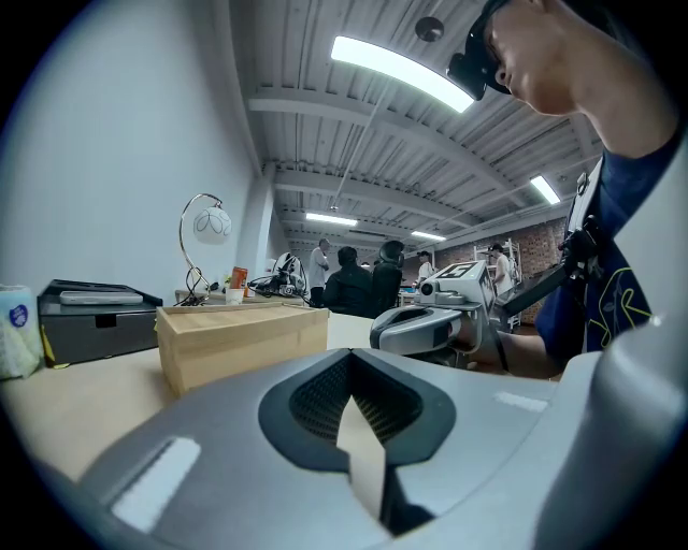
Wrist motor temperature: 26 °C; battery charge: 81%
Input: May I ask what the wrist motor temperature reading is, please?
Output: It is 26 °C.
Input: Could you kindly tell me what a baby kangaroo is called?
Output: A joey.
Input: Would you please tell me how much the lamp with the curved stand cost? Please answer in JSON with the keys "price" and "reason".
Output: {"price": null, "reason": "The price of the lamp can't be told from the photo."}
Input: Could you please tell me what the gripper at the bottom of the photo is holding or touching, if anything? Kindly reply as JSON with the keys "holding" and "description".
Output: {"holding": "unclear", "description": "A thin, pale, pointed piece is visible at the gripper's dark opening, but it may be part of the gripper itself."}
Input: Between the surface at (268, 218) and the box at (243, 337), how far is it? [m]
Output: 3.03m
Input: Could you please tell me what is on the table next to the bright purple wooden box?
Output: The wooden box is actually a light tan colour rather than purple, and a black case sits near it on the table.
